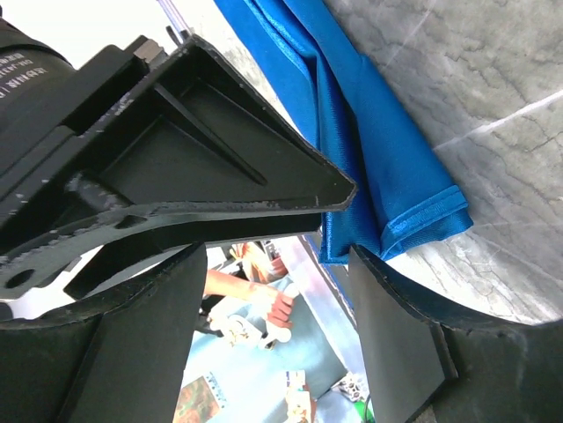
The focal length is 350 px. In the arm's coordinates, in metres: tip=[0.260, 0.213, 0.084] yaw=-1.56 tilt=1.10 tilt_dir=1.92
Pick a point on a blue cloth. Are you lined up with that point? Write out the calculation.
Blue cloth: pixel (409, 204)
Spot straight below the gripper: (378, 199)
Offset right in the image ≈ 0.012 m
Offset up in the image ≈ 0.016 m
Image right, in the arm's axes = (cos(yaw), sin(yaw)) = (cos(-1.56), sin(-1.56)) = (0.011, -1.000)
Image up, in the arm's axes = (-sin(yaw), cos(yaw)) = (1.000, 0.011)
Move = offset right × image right + offset up × image up = 0.012 × (0.011, -1.000) + 0.016 × (1.000, 0.011) = (0.016, -0.012) m
Goal = tip + move = (0.260, 0.213) + (0.016, -0.012) = (0.276, 0.201) m
Length of the move = √(0.016² + (-0.012)²) = 0.02000 m
Lined up (within 0.02 m)? 0.02000 ≥ 0.02, so no
